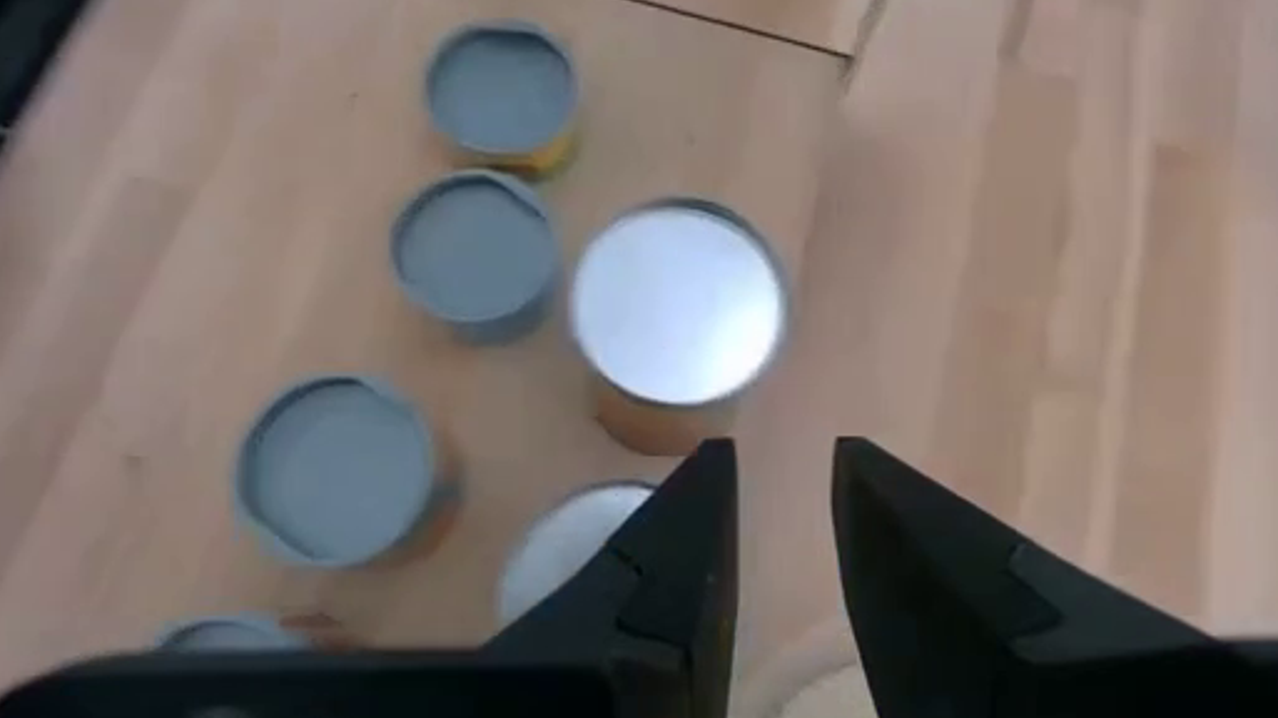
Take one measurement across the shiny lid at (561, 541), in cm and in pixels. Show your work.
Actual size ≈ 4.7 cm
Opposite edges: (499, 604), (621, 482)
Apparent size = sqrt((621 - 499)^2 + (604 - 482)^2) = 173 px
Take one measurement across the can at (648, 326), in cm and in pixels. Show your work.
Actual size ≈ 6.5 cm
Opposite edges: (571, 326), (785, 326)
Apparent size = 785 - 571 = 214 px
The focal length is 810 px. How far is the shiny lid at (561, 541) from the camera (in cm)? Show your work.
Distance = focal length * actual size / apparent size = 810 * 4.7 / 173 = 22.0 cm
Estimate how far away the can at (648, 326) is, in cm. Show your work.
Distance = focal length * actual size / apparent size = 810 * 6.5 / 214 = 24.6 cm
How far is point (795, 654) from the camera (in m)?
0.355
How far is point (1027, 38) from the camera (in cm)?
46.2
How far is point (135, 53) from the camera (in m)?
0.408
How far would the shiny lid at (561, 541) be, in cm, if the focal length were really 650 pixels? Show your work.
Distance = focal length * actual size / apparent size = 650 * 4.7 / 173 = 17.7 cm
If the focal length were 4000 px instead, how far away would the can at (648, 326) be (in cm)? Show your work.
Distance = focal length * actual size / apparent size = 4000 * 6.5 / 214 = 121.5 cm
